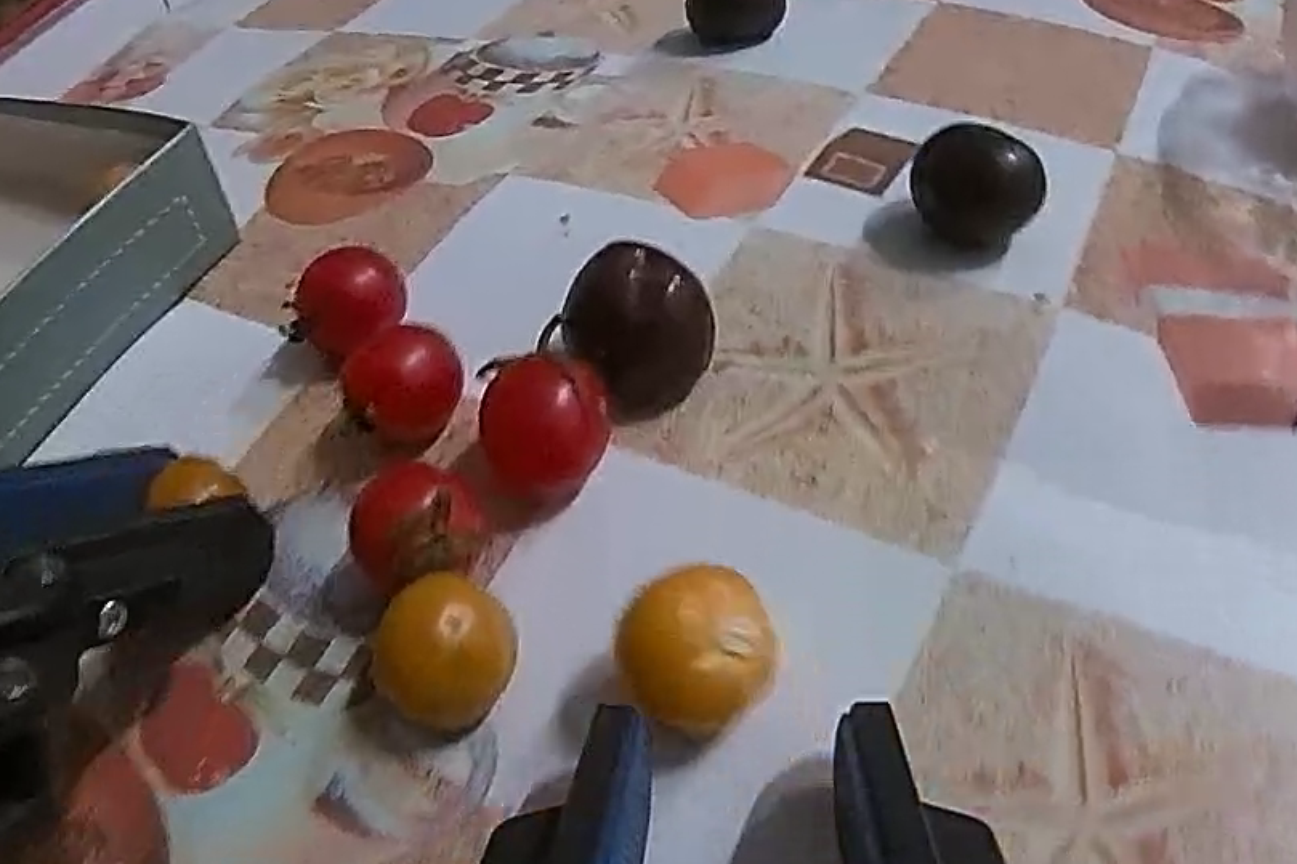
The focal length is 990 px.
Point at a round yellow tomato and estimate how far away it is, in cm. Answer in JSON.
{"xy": [693, 637], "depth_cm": 12.7}
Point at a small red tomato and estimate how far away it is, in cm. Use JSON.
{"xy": [541, 427], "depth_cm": 14.9}
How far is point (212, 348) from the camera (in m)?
0.198
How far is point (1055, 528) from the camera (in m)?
0.148
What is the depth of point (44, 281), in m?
0.172
